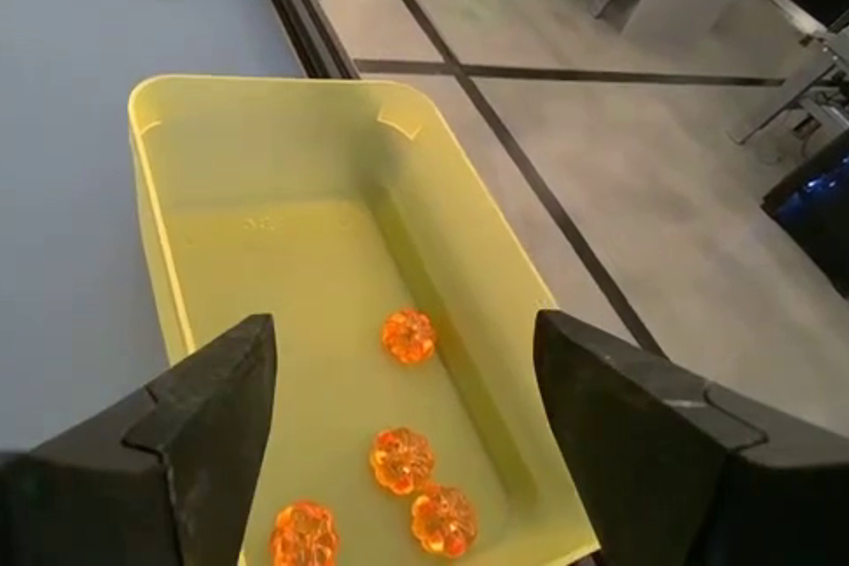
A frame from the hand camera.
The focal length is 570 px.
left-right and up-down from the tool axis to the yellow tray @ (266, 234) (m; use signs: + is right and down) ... -0.05, 0.03
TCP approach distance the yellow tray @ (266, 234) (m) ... 0.15
